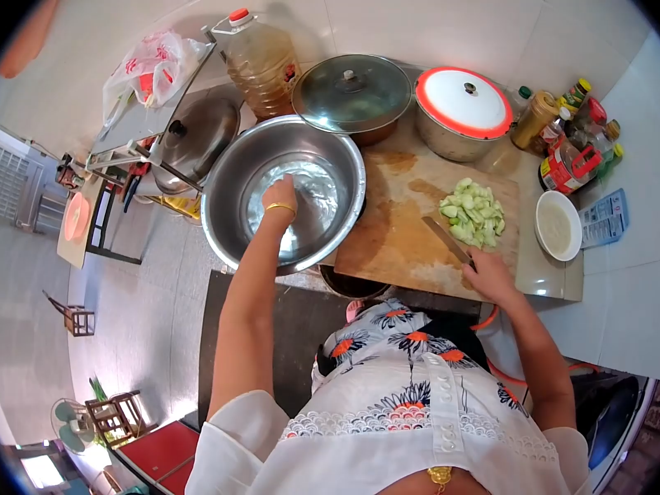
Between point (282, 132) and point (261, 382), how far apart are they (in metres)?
0.48

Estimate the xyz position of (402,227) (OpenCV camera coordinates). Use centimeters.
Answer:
(14.8, -4.1, 50.3)

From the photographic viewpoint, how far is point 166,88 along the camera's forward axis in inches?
13.36

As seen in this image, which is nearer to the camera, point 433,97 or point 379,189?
point 433,97

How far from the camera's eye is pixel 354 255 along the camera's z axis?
50.3cm

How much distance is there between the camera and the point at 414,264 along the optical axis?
0.48 m

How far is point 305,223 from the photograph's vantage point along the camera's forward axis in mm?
572

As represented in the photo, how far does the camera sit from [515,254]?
0.45 metres

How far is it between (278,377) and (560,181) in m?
1.50

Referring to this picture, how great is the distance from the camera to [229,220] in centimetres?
53.9

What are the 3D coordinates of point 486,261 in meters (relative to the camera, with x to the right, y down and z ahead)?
(0.254, 0.021, 0.354)

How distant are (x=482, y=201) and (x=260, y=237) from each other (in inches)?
17.47

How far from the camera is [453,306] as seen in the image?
3.688ft

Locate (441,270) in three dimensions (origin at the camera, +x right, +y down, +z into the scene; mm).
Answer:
(224, 45, 472)

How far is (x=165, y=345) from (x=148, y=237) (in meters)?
0.77

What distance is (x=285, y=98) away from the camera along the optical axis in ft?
1.72

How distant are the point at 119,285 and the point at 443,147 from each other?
206.9 centimetres

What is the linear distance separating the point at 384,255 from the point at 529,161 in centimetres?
50.1

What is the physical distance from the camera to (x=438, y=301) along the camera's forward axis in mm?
1127
